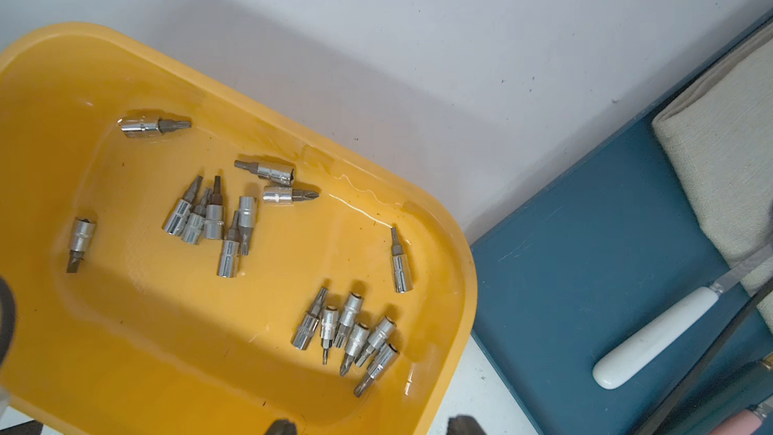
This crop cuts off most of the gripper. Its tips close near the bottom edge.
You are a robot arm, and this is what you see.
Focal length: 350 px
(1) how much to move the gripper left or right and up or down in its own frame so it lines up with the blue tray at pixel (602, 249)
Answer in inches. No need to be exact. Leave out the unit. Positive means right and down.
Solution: +6, +1
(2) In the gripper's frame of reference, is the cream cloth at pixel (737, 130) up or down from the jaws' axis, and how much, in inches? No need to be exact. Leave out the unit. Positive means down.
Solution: -2
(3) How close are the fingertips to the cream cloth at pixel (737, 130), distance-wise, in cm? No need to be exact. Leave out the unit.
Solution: 27
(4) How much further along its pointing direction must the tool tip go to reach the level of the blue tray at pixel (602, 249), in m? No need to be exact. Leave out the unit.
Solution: 0.13
